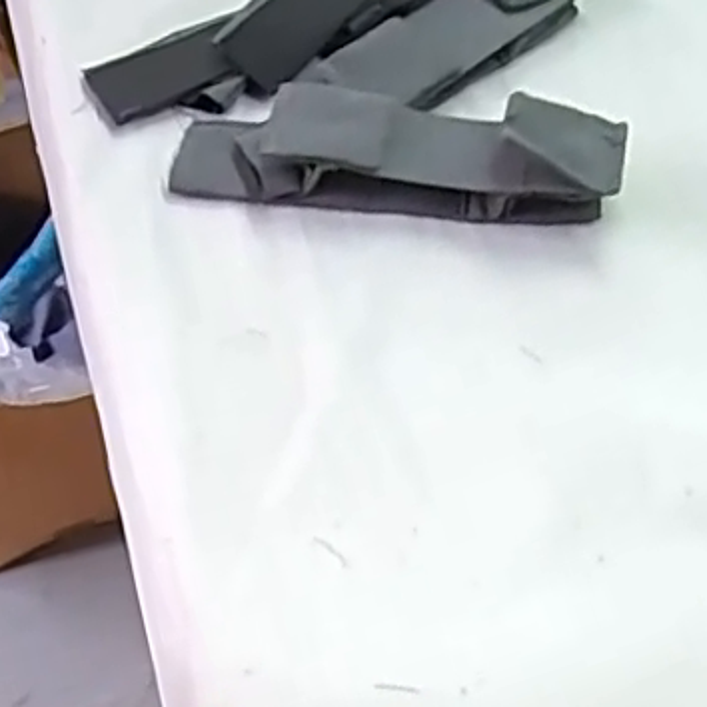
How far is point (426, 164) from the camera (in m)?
0.464
